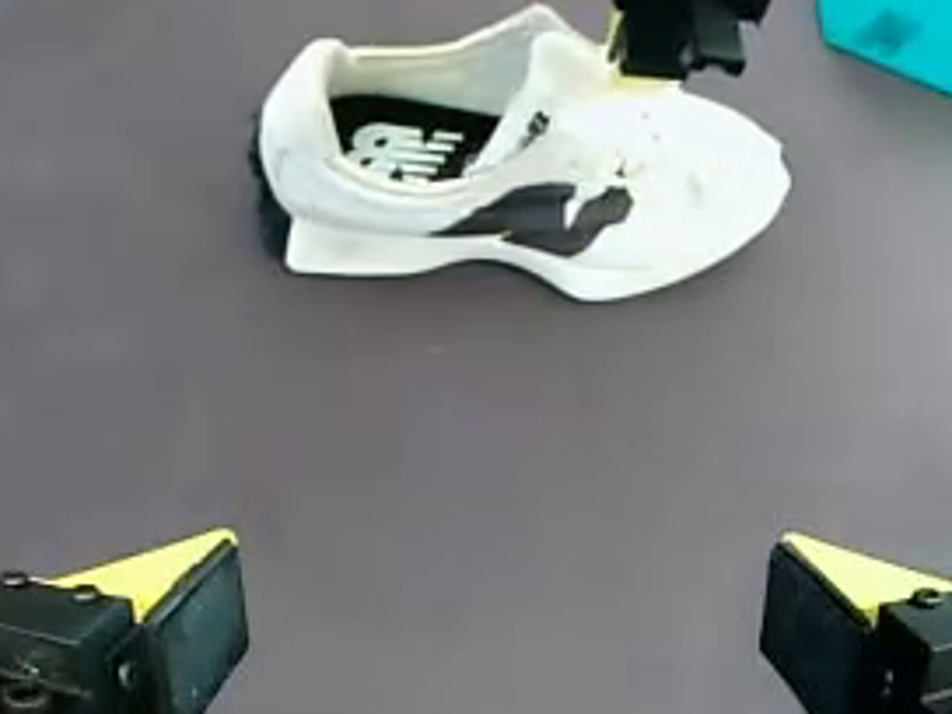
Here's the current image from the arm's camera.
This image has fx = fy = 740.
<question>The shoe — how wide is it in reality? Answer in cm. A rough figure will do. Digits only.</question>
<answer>13</answer>
